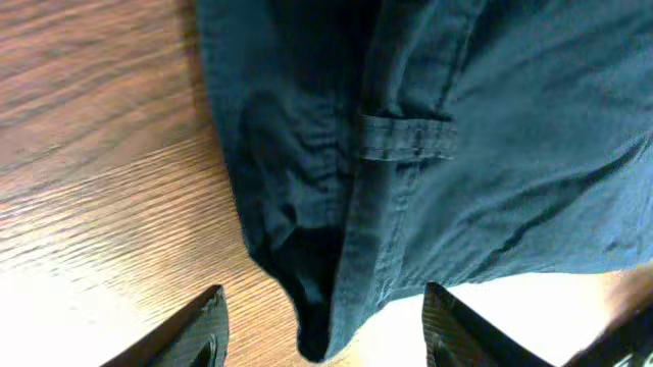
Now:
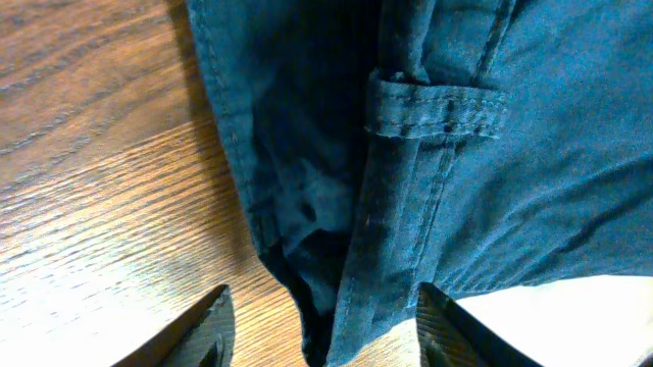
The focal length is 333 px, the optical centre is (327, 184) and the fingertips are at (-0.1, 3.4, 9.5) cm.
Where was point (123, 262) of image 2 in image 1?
[121, 259]
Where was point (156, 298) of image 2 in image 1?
[147, 291]
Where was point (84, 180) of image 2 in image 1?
[92, 187]
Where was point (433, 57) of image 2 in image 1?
[404, 98]
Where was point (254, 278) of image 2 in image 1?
[235, 275]
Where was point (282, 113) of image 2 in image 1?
[271, 133]
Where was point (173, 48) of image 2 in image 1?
[180, 79]
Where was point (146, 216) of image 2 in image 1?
[144, 219]
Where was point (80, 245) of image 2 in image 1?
[84, 242]
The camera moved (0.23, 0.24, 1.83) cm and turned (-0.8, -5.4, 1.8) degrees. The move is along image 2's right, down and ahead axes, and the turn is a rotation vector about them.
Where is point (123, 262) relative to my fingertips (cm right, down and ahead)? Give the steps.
Match in image 1: (121, 259)
Lens distortion: small
Corrected for the turn = (121, 259) rotated by (0.8, 5.4, -1.8) degrees = (165, 256)
Shift in x = 165 − 123 = 42 px
Pixels from centre = 165 − 327 = -162 px
Depth = (focal length × move right − pixels from centre × move ahead) / shift = (333 × 0.23 − (-162) × 1.83) / 42 = (76.59 − (-296.46)) / 42 = 373.05 / 42 = 8.9 cm
Right of the camera = (x − centre x) × depth / focal length = (123 − 327) × 8.9 / 333 = -5.5 cm
Down from the camera = (y − centre y) × depth / focal length = (262 − 184) × 8.9 / 333 = 2.1 cm
From the fingertips = (right, down, depth) − fingertips = (-5.5, 2.1, 8.9) − (-0.1, 3.4, 9.5) = (-5.4, -1.3, -0.6) cm
Between the fingers? no
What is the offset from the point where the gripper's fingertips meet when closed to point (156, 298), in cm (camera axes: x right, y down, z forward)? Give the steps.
Match in image 1: (147, 291)
Lens distortion: small
Corrected for the turn = (147, 291) rotated by (0.8, 5.4, -1.8) degrees = (190, 286)
Shift in x = 190 − 156 = 34 px
Pixels from centre = 190 − 327 = -137 px
Depth = (focal length × move right − pixels from centre × move ahead) / shift = (333 × 0.23 − (-137) × 1.83) / 34 = (76.59 − (-250.71)) / 34 = 327.3 / 34 = 9.6 cm
Right of the camera = (x − centre x) × depth / focal length = (156 − 327) × 9.6 / 333 = -4.9 cm
Down from the camera = (y − centre y) × depth / focal length = (298 − 184) × 9.6 / 333 = 3.3 cm
From the fingertips = (right, down, depth) − fingertips = (-4.9, 3.3, 9.6) − (-0.1, 3.4, 9.5) = (-4.8, -0.1, 0.1) cm
Between the fingers? maybe
